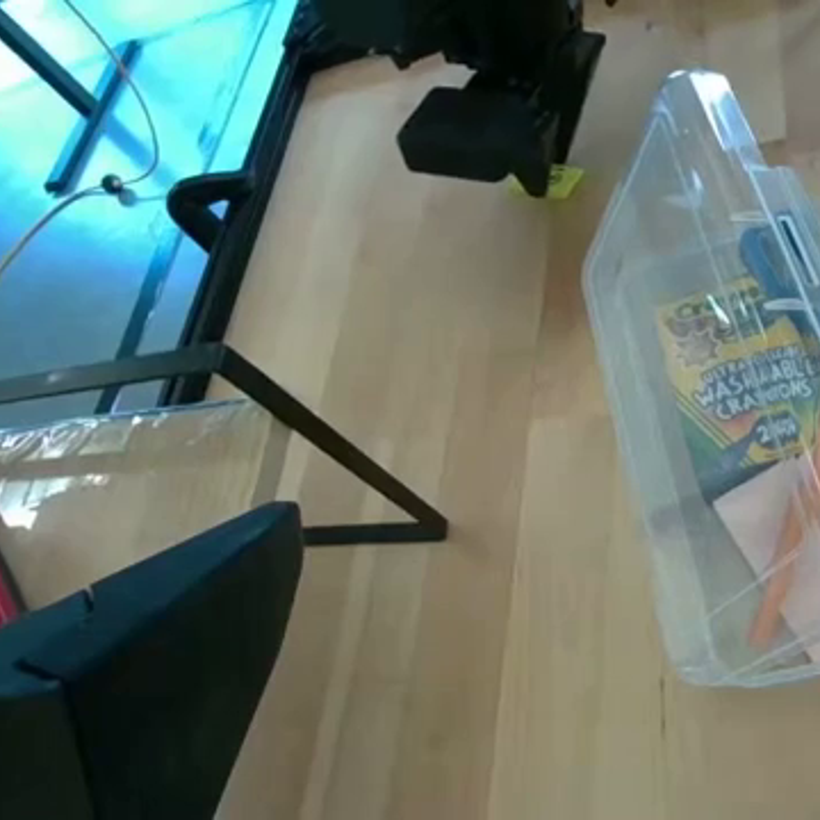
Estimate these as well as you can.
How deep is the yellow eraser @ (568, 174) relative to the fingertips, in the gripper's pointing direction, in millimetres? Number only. 405
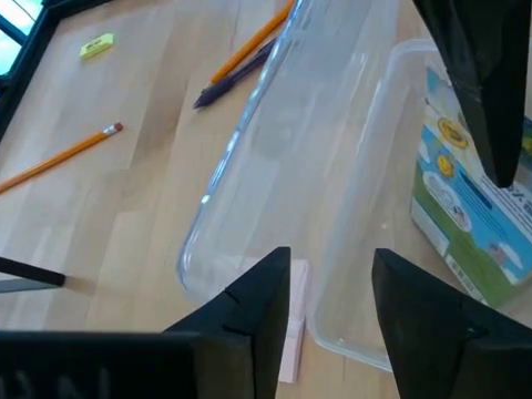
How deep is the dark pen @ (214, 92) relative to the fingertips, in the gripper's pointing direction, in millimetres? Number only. 269
